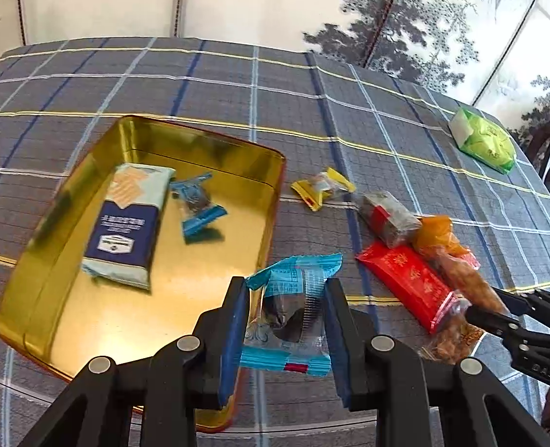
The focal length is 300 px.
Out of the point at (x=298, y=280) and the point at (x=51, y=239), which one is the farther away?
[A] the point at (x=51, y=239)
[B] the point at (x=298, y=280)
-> A
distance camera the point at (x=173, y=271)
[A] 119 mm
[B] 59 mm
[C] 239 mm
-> C
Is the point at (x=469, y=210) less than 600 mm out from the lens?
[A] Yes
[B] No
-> A
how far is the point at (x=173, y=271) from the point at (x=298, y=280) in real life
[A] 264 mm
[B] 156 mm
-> B
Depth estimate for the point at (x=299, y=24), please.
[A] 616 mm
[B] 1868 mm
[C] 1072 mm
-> A
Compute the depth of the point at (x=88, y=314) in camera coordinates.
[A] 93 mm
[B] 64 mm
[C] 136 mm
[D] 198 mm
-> D
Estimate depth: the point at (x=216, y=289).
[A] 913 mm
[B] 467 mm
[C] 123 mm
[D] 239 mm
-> D
